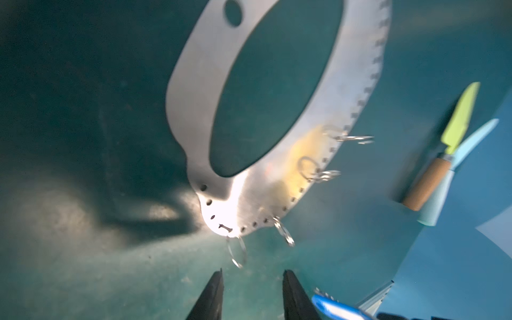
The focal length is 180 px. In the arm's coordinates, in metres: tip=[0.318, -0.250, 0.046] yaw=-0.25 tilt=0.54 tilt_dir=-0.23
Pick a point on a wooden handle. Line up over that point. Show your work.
Wooden handle: pixel (422, 190)
Where the gripper would land: (224, 238)
Offset right in the picture: about 0.307 m
Offset up in the picture: about -0.045 m, ignoring height (the point only appears above the landing spot because of the viewpoint)
Picture right, in the arm's axes = (cos(yaw), sin(yaw)) = (cos(-0.25), sin(-0.25)) = (0.969, -0.247)
Picture up, in the arm's axes = (-sin(yaw), cos(yaw)) = (0.247, 0.969)
Move = offset right * picture right + offset up * picture up = 0.307 * (0.969, -0.247) + (-0.045) * (0.247, 0.969) = (0.286, -0.119) m
Goal = tip + move = (0.318, -0.250) + (0.286, -0.119) = (0.604, -0.369) m
Length of the move = sqrt(0.286^2 + (-0.119)^2) = 0.310 m
Lined up to begin with (within 0.02 m)? 0.310 >= 0.02, so no
